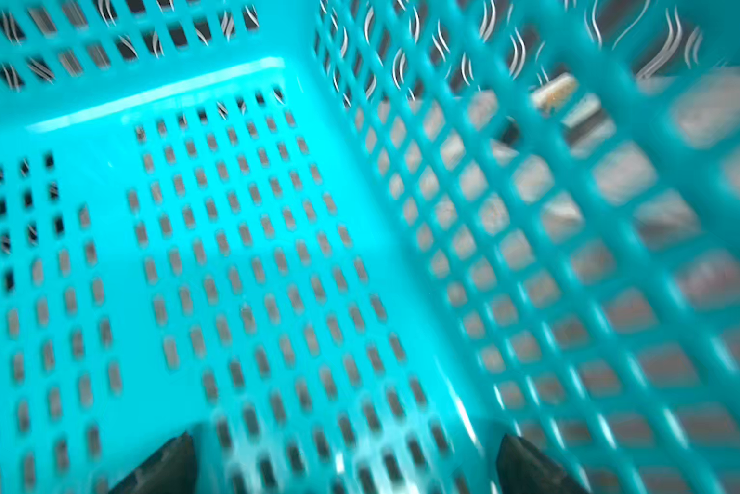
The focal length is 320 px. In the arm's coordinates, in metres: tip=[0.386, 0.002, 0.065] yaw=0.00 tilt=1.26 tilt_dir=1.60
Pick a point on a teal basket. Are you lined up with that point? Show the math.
Teal basket: at (243, 251)
Where the gripper would land if lowered vertically: (354, 483)
Offset right in the picture ≈ -0.042 m
Offset up in the picture ≈ 0.070 m
Picture right, in the arm's axes = (cos(yaw), sin(yaw)) = (cos(0.00), sin(0.00)) = (1.000, 0.000)
Picture up, in the arm's axes = (-sin(yaw), cos(yaw)) = (0.000, 1.000)
Move = offset right × picture right + offset up × picture up = -0.042 × (1.000, 0.000) + 0.070 × (0.000, 1.000) = (-0.042, 0.070) m
Target = tip + move = (0.386, 0.002) + (-0.042, 0.070) = (0.344, 0.072) m
Distance to move = √((-0.042)² + 0.070²) = 0.082 m
Lined up (within 0.02 m)? 0.082 ≥ 0.02, so no
